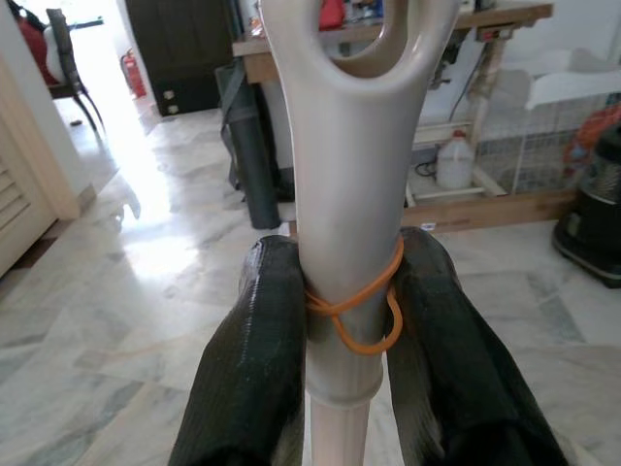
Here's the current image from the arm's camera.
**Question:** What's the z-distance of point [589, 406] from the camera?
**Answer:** The photo places point [589, 406] at a depth of 86.3 cm.

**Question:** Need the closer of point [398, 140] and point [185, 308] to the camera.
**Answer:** Of point [398, 140] and point [185, 308], the lower depth value goes to point [398, 140].

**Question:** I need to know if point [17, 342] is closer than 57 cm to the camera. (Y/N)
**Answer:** N

